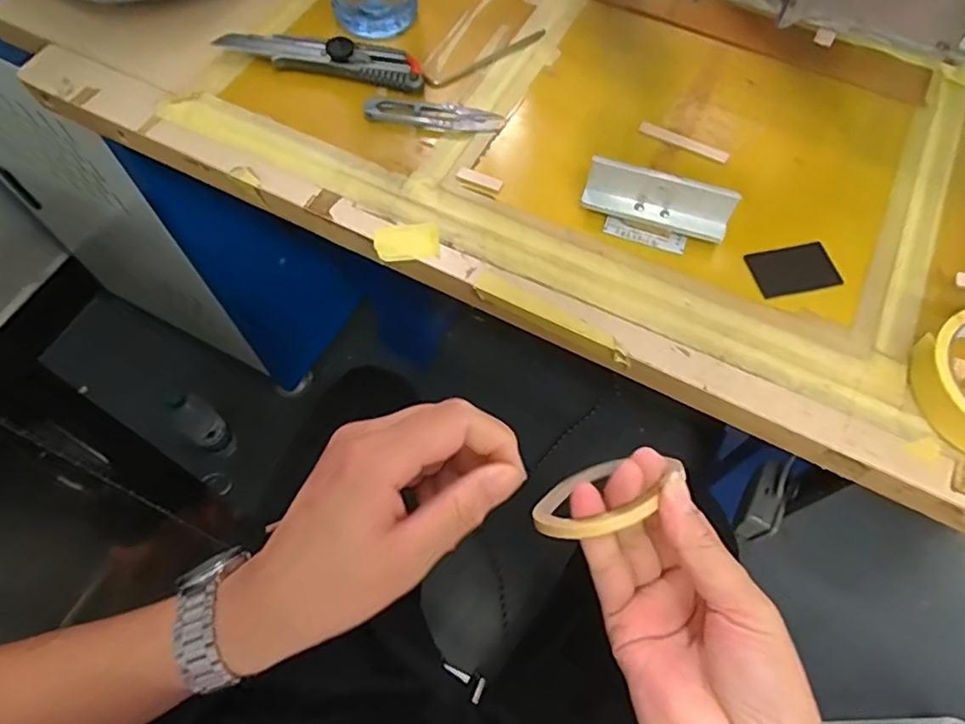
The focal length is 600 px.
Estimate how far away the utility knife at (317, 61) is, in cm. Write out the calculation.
Edge pixels: (211, 42), (425, 81)
Actual size parallel to the image plane ≈ 17.2 cm
Size in the image = √((425 − 211)² + (81 − 42)²) = 218 px
Distance = focal length × actual size ÷ size in the image = 600 × 17.2 ÷ 218 = 47.3 cm
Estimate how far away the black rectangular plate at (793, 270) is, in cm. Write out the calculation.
Edge pixels: (752, 277), (833, 263)
Actual size parallel to the image plane ≈ 5.4 cm
Size in the image = √((833 − 752)² + (277 − 263)²) = 82 px
Distance = focal length × actual size ÷ size in the image = 600 × 5.4 ÷ 82 = 39.5 cm
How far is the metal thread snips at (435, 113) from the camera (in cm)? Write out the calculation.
Edge pixels: (363, 110), (504, 124)
Actual size parallel to the image plane ≈ 10.8 cm
Size in the image = √((504 − 363)² + (124 − 110)²) = 142 px
Distance = focal length × actual size ÷ size in the image = 600 × 10.8 ÷ 142 = 45.6 cm
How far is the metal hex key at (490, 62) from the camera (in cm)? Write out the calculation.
Edge pixels: (423, 80), (544, 35)
Actual size parallel to the image plane ≈ 10.6 cm
Size in the image = √((544 − 423)² + (80 − 35)²) = 129 px
Distance = focal length × actual size ÷ size in the image = 600 × 10.6 ÷ 129 = 49.3 cm
